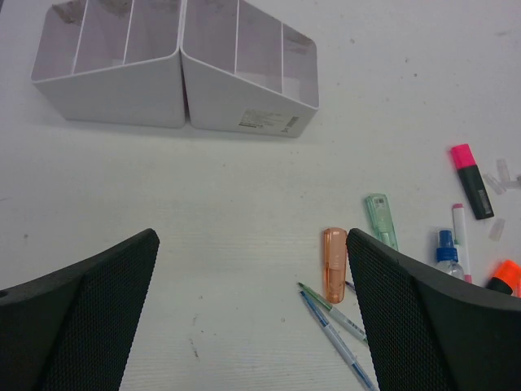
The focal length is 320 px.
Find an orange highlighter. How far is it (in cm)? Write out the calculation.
Pixel: (335, 236)
Opposite edges: (334, 227), (334, 303)
Size in pixels = 303 - 227 = 76 px
Real size ≈ 8.5 cm
Depth = focal length × real size / size in pixels = 320 × 8.5 / 76 = 35.8 cm
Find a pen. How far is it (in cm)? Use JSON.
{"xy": [348, 356], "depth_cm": 34.1}
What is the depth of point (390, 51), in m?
0.477
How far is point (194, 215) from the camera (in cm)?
36.1
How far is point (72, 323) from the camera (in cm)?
8.4
